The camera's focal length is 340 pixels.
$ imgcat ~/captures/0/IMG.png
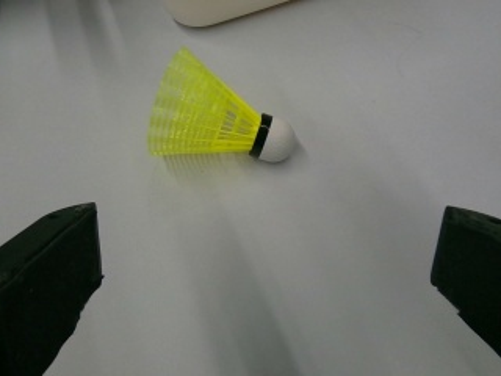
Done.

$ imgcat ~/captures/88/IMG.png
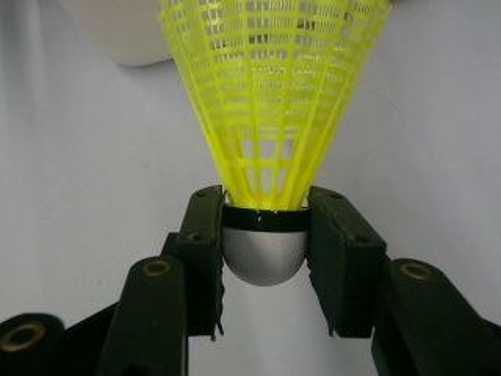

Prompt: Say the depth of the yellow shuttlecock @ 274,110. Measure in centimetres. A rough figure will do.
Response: Approximately 8 centimeters.

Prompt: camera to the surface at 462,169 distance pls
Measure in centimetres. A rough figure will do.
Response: Approximately 20 centimeters.

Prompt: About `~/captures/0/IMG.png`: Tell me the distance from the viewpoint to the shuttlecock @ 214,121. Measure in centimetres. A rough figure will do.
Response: Approximately 19 centimeters.

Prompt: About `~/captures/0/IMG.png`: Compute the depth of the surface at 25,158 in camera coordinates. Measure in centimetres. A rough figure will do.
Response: Approximately 22 centimeters.

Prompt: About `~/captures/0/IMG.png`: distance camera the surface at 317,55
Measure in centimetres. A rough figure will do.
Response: Approximately 26 centimeters.

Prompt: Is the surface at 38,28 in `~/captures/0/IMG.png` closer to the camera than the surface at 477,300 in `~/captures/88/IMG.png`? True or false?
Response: False.

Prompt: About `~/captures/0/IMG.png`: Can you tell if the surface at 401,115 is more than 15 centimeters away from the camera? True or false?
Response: True.

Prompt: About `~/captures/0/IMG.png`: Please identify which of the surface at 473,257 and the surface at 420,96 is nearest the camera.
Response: The surface at 473,257.

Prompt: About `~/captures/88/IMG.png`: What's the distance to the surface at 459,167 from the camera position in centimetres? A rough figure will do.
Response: Approximately 20 centimeters.

